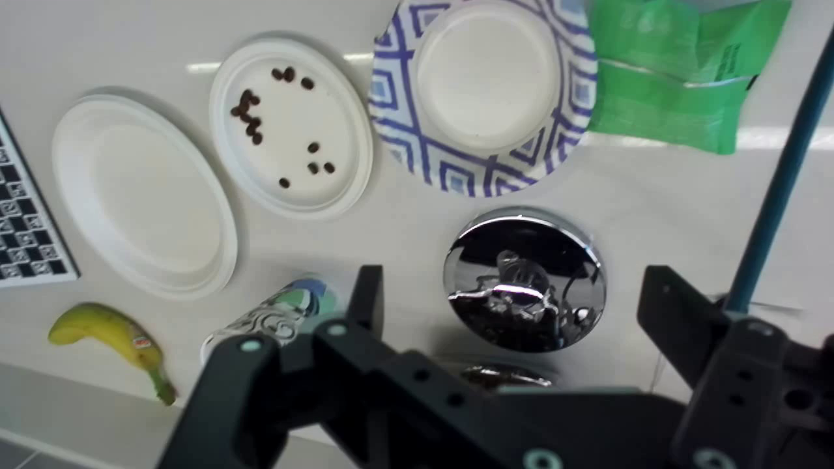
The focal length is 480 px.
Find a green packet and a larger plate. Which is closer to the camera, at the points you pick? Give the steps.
Green packet: pixel (690, 72), depth ~ 26.8 cm
Larger plate: pixel (149, 189), depth ~ 49.3 cm
Depths: 26.8 < 49.3
Answer: green packet
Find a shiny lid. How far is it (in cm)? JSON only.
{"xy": [524, 286], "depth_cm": 37.7}
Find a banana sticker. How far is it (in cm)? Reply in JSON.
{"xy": [141, 342], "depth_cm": 58.5}
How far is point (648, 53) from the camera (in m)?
0.278
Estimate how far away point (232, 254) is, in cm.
47.1
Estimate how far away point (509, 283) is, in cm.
38.1
